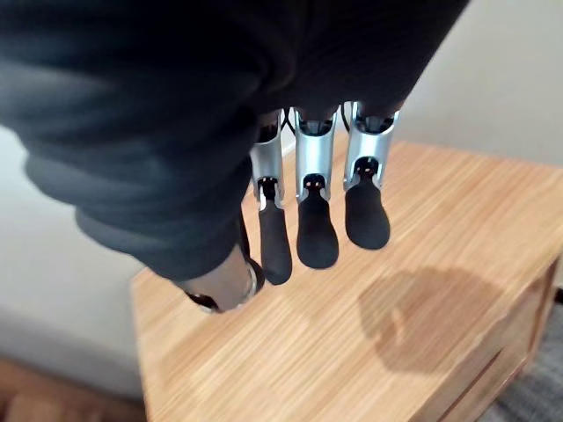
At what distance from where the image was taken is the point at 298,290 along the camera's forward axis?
399 millimetres

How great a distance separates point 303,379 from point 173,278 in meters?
0.284

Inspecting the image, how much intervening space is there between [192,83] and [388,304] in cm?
34.9

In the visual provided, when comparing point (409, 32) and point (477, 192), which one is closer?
point (409, 32)

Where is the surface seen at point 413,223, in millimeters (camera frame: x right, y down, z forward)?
(207, -1, 398)

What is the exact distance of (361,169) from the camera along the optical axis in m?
0.131

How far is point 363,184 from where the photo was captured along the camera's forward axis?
0.129m

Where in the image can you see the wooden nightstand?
[423,291]

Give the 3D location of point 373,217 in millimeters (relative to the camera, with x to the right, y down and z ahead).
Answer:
(45, -3, 119)

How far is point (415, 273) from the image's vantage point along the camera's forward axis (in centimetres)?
34.8

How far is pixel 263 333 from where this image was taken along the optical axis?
1.234 ft

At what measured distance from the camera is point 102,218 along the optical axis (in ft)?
0.232

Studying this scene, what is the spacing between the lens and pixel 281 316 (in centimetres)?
38.1

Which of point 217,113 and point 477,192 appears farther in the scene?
point 477,192

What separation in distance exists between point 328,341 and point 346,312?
4.2cm

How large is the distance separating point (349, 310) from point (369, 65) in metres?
0.323

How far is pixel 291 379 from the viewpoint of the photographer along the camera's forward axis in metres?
0.322

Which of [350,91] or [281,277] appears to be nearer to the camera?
[350,91]
